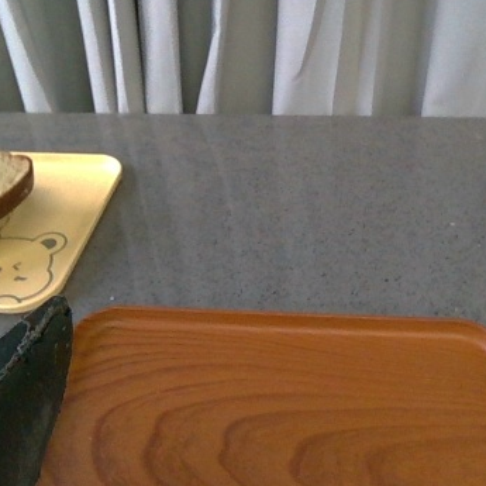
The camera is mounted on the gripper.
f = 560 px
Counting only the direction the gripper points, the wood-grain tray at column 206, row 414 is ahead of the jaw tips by 16 centimetres.
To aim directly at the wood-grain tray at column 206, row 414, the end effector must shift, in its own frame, down.
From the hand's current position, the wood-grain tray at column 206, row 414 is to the left.
